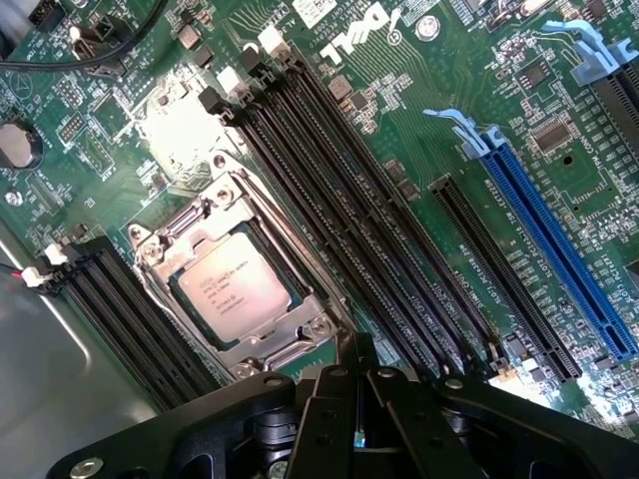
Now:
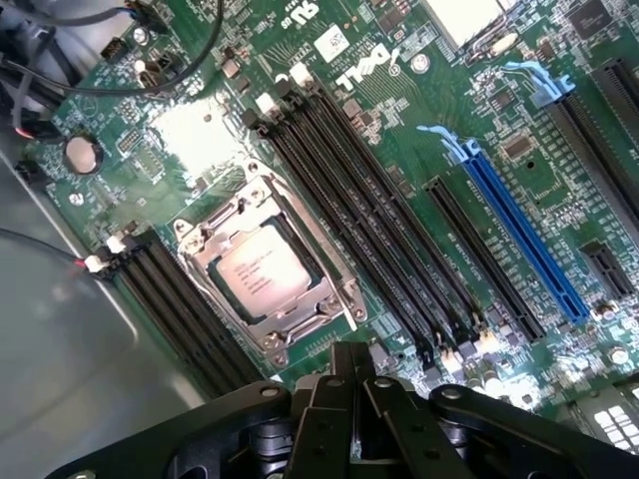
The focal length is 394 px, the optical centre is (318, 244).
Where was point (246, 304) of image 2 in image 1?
[214, 326]
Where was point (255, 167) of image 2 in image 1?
[222, 161]
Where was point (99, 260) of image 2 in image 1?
[37, 273]
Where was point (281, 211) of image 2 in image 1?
[254, 215]
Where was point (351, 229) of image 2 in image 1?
[340, 238]
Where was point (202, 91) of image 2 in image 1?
[155, 66]
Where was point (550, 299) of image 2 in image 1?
[587, 328]
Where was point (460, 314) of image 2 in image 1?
[473, 344]
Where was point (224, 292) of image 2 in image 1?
[188, 312]
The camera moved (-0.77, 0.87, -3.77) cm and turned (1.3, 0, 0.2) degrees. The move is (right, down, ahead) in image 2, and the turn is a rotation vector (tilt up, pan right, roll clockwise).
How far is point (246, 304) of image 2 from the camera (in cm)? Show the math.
Same point in image 1: (214, 326)
Lens distortion: small
Without the rotation = (214, 326) rotated by (-1.3, 0, -0.2) degrees = (214, 336)
Disparity in x = 214 - 246 = -32 px
Pixels from centre = 214 - 318 = -104 px
Depth = (focal length * move right - pixels from centre * move ahead) / disparity = (394 * (-0.77) - (-104) * (-3.77)) / (-32) = (-303.38 - 392.08) / (-32) = -695.46 / (-32) = 21.7 cm
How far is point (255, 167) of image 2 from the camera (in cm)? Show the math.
Same point in image 1: (222, 161)
Lens distortion: small
Without the rotation = (222, 161) rotated by (-1.3, 0, -0.2) degrees = (222, 171)
Disparity in x = 222 - 255 = -33 px
Pixels from centre = 222 - 318 = -96 px
Depth = (focal length * move right - pixels from centre * move ahead) / disparity = (394 * (-0.77) - (-96) * (-3.77)) / (-33) = (-303.38 - 361.92) / (-33) = -665.3 / (-33) = 20.2 cm
